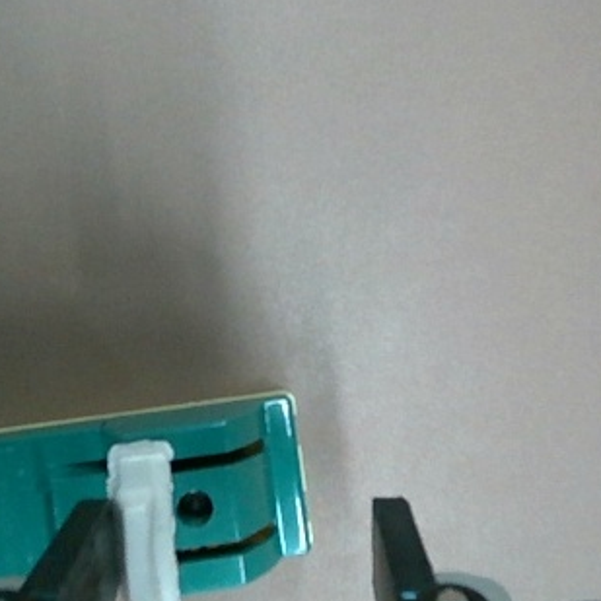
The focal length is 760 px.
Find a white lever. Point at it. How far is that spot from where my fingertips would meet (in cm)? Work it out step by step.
Where the fingertips would meet: at (241, 549), depth ≈ 16.4 cm
White lever: at (144, 557), depth ≈ 15.0 cm
Ahead = object depth − fingertip depth = 15.0 − 16.4 = -1.4 cm
Right of the fingertips ≈ -1.8 cm
Down from the fingertips ≈ -0.3 cm
Total distance = √(ahead² + right² + down²) = √((-1.4)² + (-1.8)² + (-0.3)²) = 2.3 cm
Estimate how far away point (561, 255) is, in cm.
24.4
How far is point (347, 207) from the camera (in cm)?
23.8
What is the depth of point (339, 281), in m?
0.237
